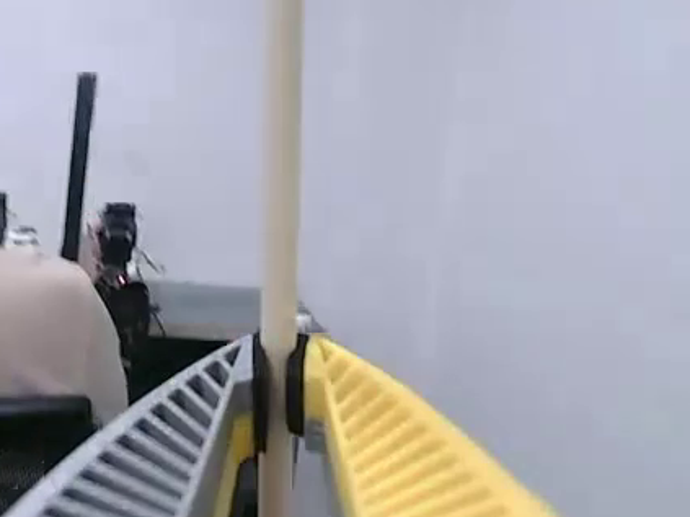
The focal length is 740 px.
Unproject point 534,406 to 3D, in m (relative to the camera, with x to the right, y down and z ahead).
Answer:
(0.300, 0.235, 1.213)

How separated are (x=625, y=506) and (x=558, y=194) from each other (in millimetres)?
460

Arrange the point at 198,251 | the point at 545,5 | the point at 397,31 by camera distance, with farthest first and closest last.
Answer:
the point at 198,251 → the point at 397,31 → the point at 545,5

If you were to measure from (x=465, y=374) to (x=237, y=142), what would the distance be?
3.253 feet

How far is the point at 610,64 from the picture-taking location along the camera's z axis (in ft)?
3.624

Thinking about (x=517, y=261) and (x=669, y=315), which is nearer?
(x=669, y=315)

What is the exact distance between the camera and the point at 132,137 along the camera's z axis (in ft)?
6.632

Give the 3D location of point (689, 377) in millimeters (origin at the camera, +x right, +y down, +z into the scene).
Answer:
(427, 147, 955)

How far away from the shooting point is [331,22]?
1947 millimetres

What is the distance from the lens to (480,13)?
142.5cm

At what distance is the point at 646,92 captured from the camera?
1.043 m

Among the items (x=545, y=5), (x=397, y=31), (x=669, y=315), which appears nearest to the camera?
(x=669, y=315)

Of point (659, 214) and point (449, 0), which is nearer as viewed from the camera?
point (659, 214)

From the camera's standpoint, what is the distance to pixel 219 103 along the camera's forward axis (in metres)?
2.031

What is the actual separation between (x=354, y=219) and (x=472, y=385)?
55.1 centimetres

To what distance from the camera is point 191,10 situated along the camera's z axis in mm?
2001

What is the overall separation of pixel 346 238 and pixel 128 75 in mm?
783

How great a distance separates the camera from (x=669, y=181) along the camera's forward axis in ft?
3.280

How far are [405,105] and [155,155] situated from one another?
778 mm

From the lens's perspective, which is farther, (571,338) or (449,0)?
(449,0)

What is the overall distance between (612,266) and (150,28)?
4.749 feet

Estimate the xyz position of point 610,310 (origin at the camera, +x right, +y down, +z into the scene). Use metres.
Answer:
(0.376, 0.073, 1.077)

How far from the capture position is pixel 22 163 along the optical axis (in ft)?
6.505
